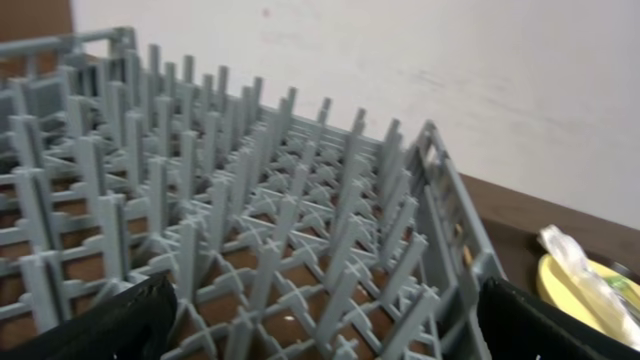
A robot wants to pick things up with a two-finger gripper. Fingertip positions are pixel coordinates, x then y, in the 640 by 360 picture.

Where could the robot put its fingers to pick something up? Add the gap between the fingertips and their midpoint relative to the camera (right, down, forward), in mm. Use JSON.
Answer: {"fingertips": [[169, 162], [208, 163]], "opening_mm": 36, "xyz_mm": [-130, -17, 317]}

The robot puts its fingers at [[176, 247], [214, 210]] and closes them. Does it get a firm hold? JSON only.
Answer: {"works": false, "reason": "misses"}

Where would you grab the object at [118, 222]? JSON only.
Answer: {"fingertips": [[84, 252], [142, 212]]}

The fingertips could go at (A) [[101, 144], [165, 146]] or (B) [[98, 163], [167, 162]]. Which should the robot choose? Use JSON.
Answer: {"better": "A", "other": "misses"}

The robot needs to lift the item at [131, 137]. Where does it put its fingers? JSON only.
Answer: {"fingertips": [[123, 154], [145, 135]]}

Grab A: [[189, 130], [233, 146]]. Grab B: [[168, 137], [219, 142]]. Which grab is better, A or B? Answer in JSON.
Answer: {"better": "A", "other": "blocked"}

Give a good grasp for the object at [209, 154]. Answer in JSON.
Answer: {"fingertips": [[190, 136], [230, 143]]}

